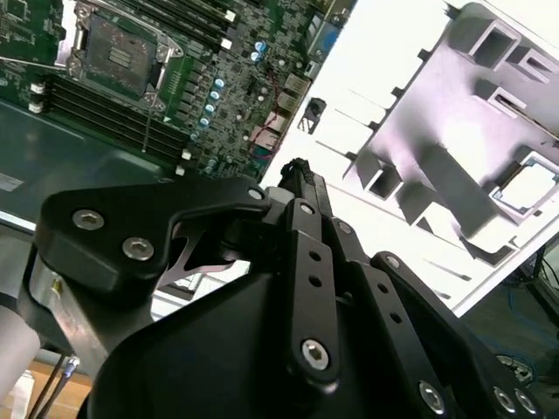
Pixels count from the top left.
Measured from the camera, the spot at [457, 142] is 14.2 in away.
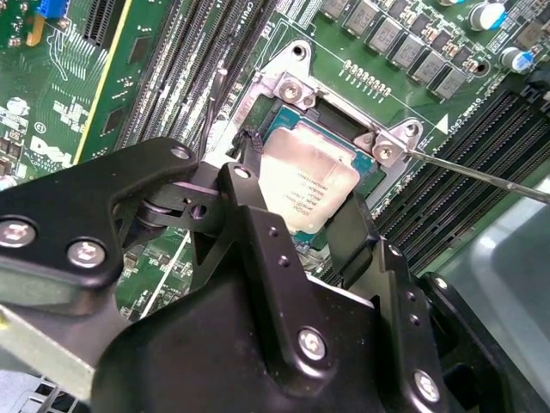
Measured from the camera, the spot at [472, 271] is 6.3 in away.
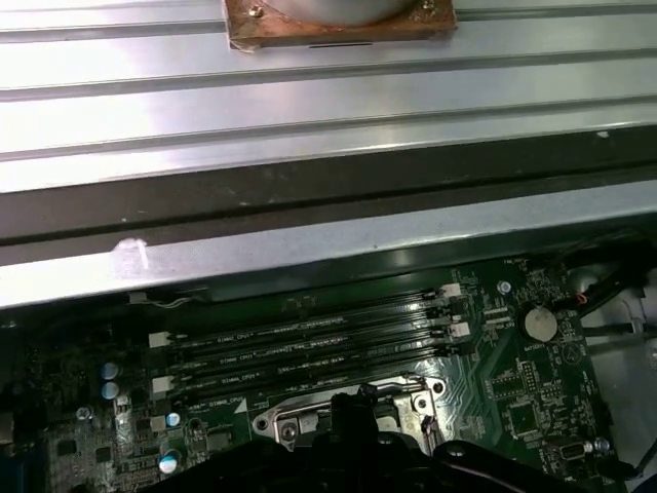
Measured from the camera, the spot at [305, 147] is 10.1 in away.
